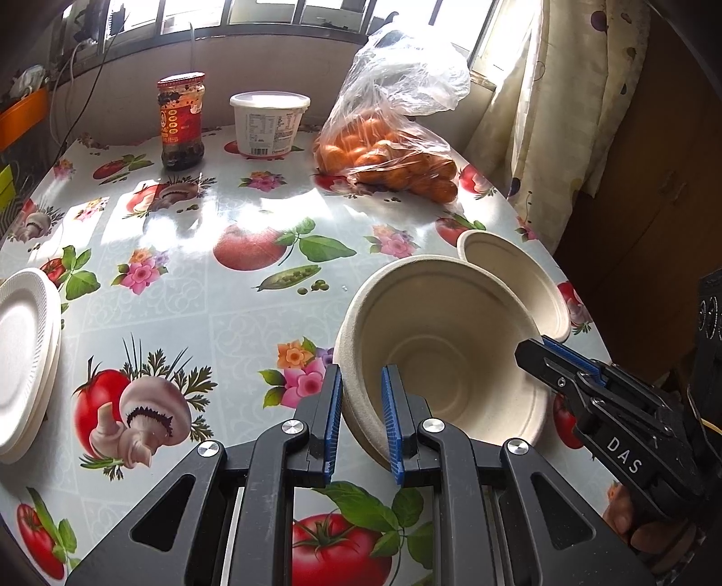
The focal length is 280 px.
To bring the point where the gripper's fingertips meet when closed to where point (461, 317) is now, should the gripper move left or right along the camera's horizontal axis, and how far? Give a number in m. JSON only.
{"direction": "right", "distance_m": 0.070}

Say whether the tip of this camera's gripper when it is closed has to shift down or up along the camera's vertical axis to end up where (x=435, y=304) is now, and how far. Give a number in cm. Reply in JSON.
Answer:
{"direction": "up", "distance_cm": 3.3}

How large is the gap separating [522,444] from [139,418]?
0.20m

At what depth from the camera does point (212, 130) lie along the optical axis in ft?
1.30

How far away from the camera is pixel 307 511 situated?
12.1 cm

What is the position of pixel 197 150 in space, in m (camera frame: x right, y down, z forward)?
(-0.225, -0.212, 0.295)

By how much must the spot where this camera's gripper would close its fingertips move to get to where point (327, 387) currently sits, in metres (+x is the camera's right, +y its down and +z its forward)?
(-0.012, -0.002, -0.027)

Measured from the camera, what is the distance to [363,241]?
0.27 m

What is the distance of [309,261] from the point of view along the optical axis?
0.24 m

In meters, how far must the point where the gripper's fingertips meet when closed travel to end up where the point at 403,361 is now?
0.05

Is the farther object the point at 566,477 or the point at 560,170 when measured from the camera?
the point at 560,170

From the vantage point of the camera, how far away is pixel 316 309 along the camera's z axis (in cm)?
20.8

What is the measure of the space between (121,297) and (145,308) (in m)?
0.03

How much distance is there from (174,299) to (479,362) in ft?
0.76

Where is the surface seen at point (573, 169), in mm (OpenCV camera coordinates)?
(422, -262, 376)

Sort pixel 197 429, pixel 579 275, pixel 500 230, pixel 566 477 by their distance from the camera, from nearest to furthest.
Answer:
pixel 197 429 < pixel 566 477 < pixel 500 230 < pixel 579 275

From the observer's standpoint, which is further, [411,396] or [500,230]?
[500,230]

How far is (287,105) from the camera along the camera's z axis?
28.9cm

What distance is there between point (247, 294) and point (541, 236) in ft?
1.82

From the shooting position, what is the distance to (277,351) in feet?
0.59

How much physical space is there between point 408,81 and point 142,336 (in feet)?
1.24

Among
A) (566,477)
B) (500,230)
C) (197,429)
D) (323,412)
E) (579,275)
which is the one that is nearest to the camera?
(323,412)

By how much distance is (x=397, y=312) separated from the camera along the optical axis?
0.17 meters

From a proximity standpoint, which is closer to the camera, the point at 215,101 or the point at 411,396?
the point at 411,396

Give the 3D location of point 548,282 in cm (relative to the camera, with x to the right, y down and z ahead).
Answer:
(19.5, -2.1, 23.8)

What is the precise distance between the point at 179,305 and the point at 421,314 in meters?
0.18

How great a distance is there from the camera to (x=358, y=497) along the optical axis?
133 mm
